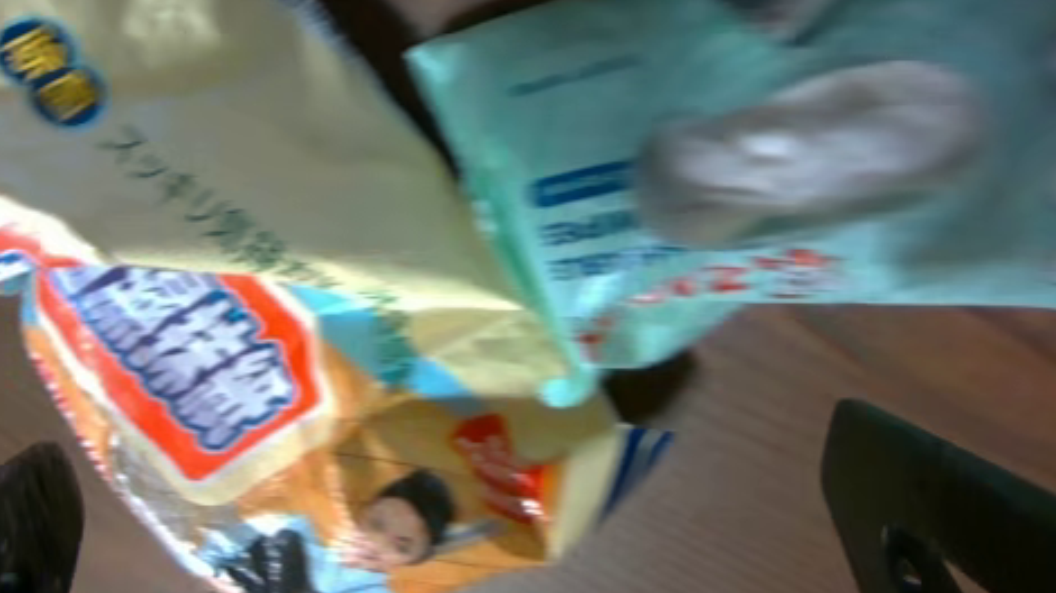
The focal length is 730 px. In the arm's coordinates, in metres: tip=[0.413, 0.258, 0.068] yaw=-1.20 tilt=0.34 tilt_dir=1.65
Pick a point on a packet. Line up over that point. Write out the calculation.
Packet: at (73, 86)
Where the gripper would land: (518, 316)
Error right in the picture ≈ -0.068 m
Error up in the picture ≈ 0.045 m
Picture right, in the arm's axes = (cos(yaw), sin(yaw)) = (cos(-1.20), sin(-1.20)) = (0.362, -0.932)
Picture up, in the arm's axes = (-sin(yaw), cos(yaw)) = (0.932, 0.362)
Move = error right × picture right + error up × picture up = -0.068 × (0.362, -0.932) + 0.045 × (0.932, 0.362) = (0.017, 0.080) m
New position = tip + move = (0.413, 0.258) + (0.017, 0.080) = (0.430, 0.338) m
Distance to move = √(0.017² + 0.080²) = 0.082 m
Lined up before moving (within 0.02 m)? 0.082 ≥ 0.02, so no
